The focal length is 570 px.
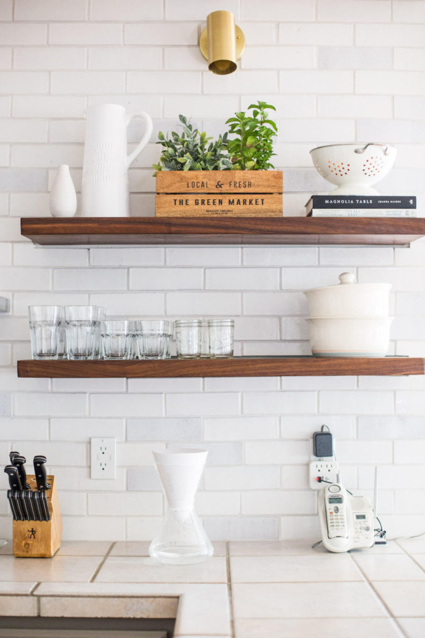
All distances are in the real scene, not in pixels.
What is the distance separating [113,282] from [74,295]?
0.41 feet

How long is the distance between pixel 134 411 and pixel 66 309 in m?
0.39

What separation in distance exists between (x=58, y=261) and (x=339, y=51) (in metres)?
1.08

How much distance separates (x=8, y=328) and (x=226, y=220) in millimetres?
750

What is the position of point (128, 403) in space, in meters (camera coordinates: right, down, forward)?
(-0.25, 0.26, 1.71)

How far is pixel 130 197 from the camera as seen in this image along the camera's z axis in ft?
5.71

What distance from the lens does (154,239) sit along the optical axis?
5.31 feet

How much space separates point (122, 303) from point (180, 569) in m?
0.76

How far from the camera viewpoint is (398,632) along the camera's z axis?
1131 mm

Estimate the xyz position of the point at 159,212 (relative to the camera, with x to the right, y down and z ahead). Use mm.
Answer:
(-141, -285, 1511)

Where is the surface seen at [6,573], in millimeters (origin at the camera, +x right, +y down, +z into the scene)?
(-517, 637, 1418)

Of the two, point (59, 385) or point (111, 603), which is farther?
point (59, 385)

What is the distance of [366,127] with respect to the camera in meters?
1.75

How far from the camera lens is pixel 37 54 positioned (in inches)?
68.6

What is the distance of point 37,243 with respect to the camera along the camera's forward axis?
1689 mm

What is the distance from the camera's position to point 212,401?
1.71 m

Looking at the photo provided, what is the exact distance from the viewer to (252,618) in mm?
1188

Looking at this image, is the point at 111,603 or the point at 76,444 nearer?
the point at 111,603

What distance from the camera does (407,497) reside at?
66.6 inches

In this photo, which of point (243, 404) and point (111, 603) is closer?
point (111, 603)

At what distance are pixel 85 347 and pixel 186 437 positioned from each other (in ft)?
1.40
